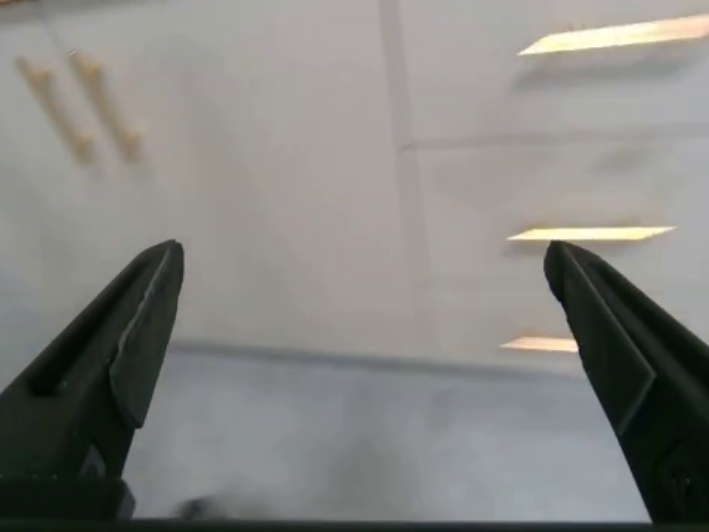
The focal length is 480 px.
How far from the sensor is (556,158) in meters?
0.51

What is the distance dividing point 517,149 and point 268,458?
2.139ft

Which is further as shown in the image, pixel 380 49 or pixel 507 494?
pixel 507 494

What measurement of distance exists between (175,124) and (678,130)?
52.8cm

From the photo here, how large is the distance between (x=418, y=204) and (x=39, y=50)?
1.536 feet

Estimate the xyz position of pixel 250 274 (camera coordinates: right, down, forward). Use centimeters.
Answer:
(-16.2, 1.2, 73.9)

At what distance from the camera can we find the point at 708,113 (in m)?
0.44

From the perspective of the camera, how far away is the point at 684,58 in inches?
16.38

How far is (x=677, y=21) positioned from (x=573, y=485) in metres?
0.61

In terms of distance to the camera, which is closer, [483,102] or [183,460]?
[483,102]

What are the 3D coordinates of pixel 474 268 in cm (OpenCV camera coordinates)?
(15.6, 0.3, 64.0)

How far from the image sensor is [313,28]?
0.45 meters

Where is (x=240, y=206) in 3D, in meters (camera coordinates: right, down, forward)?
(-0.154, -0.080, 0.638)

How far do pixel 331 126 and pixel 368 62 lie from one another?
83 mm

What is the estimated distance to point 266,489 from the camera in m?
0.81

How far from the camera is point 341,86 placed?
49.1 cm

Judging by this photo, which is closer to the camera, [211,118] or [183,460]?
[211,118]

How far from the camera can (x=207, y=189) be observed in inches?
24.77

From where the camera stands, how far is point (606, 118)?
1.525 ft

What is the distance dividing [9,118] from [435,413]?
0.77 meters

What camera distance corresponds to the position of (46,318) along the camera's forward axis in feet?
3.24
